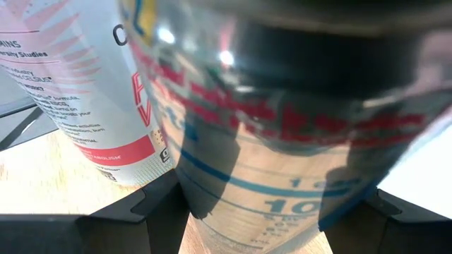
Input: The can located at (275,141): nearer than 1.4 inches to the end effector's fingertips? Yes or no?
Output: no
